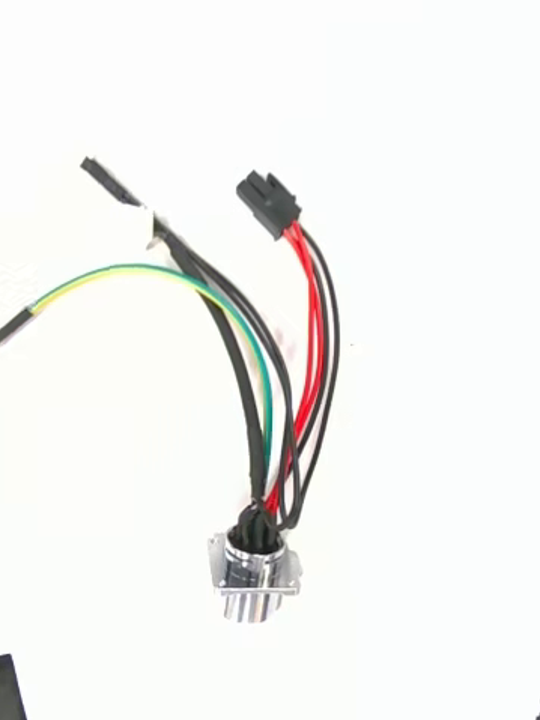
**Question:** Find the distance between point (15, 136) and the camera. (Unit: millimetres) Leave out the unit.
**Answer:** 236

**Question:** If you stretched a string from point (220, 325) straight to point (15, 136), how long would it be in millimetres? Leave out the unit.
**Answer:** 107

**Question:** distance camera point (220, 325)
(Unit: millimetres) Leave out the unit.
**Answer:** 230

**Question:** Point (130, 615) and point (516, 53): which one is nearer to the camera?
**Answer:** point (130, 615)

